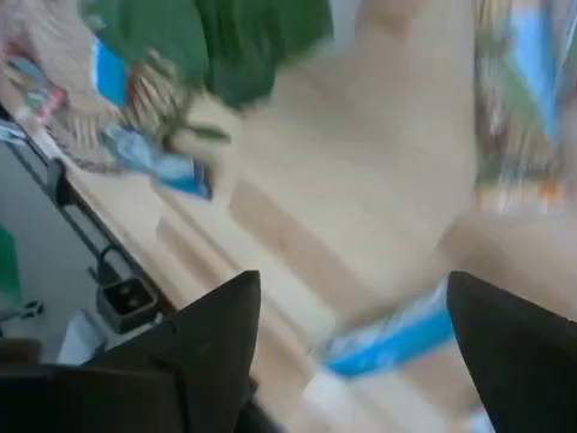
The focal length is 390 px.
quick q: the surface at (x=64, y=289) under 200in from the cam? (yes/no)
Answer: yes
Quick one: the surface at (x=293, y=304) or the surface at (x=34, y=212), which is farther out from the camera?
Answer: surface at (x=34, y=212)
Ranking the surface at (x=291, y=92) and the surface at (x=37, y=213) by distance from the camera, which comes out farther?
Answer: surface at (x=37, y=213)
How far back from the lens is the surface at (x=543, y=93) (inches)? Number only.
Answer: 6.4
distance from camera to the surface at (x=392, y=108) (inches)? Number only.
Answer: 8.8
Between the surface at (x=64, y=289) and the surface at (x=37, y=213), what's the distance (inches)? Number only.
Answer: 23.8
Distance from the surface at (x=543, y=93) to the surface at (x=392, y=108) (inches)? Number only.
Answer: 3.1
